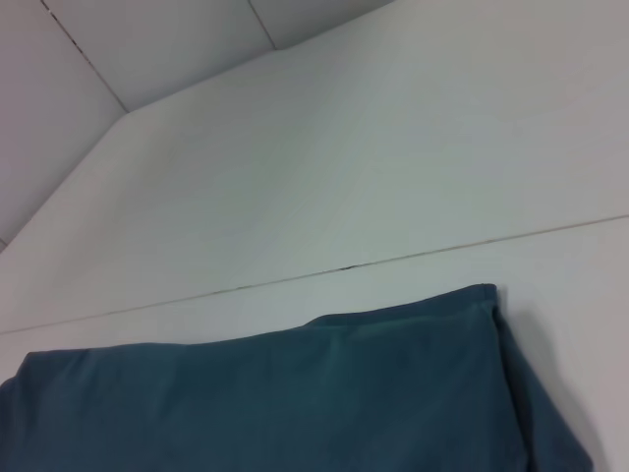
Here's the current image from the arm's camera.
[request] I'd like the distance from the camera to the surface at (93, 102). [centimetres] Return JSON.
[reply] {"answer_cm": 117.8}
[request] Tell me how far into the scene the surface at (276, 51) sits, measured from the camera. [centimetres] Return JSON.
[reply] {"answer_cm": 102.1}
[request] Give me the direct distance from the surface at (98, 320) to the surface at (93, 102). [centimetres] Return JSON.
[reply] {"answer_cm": 69.1}
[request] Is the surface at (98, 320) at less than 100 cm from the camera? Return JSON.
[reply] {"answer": true}
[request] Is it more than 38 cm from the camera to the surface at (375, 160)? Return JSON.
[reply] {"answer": true}
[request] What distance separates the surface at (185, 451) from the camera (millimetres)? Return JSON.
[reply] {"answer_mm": 410}
